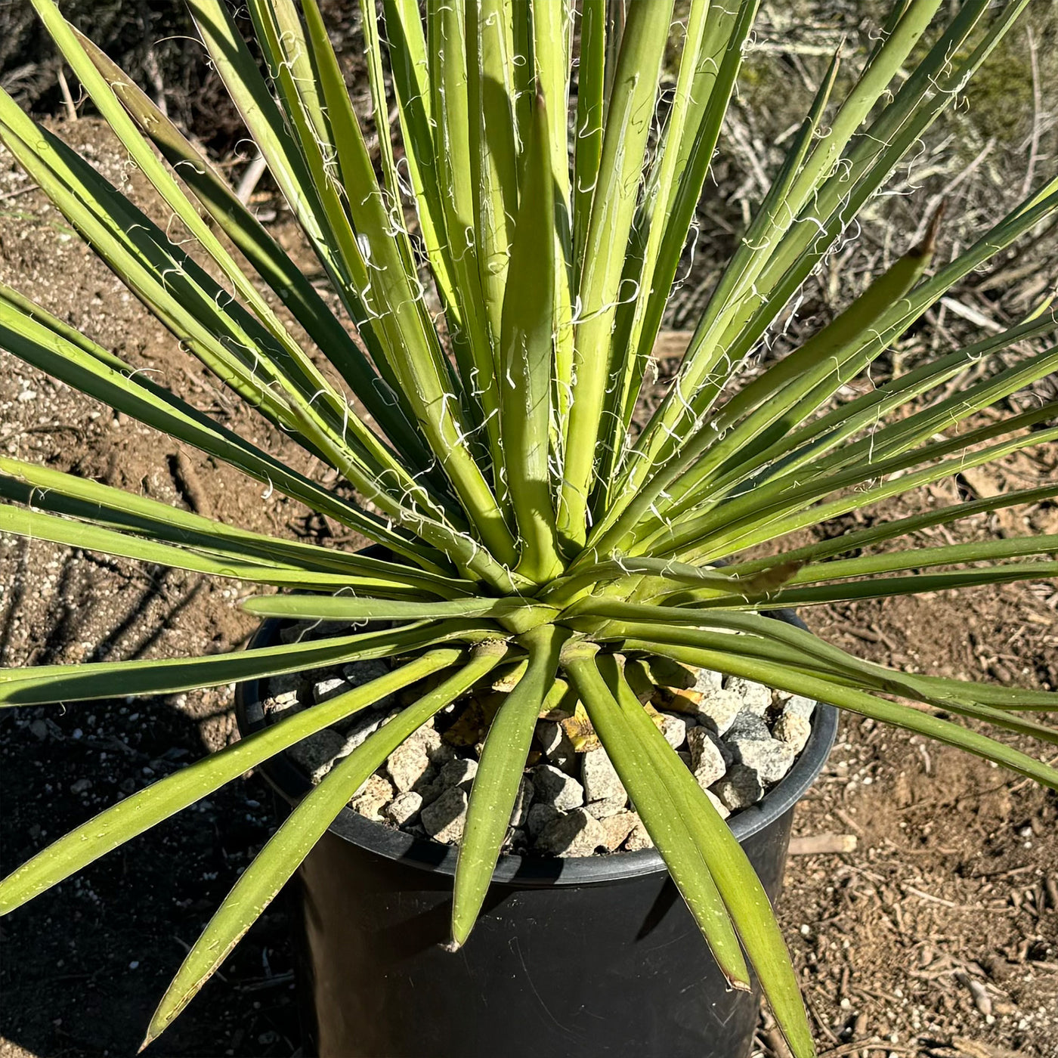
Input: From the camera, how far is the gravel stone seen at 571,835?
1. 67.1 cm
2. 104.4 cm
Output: 1.
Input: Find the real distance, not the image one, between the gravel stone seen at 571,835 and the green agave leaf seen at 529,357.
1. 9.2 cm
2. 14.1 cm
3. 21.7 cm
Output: 3.
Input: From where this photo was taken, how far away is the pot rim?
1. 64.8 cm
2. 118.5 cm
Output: 1.
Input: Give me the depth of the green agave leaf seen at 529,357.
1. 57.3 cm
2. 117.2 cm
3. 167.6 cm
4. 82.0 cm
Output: 1.
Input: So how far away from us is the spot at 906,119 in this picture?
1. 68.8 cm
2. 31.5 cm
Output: 1.
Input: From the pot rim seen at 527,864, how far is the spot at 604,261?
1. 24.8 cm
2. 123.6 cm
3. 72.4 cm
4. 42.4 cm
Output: 1.
